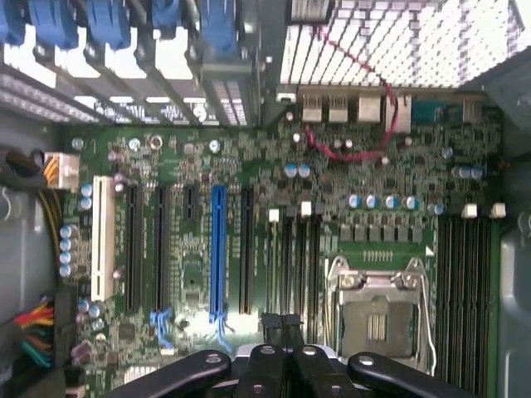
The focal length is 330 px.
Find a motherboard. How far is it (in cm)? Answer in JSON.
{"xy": [200, 231], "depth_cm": 24.0}
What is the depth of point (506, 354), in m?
0.235
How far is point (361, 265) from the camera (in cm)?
24.0
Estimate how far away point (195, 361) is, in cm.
9.0
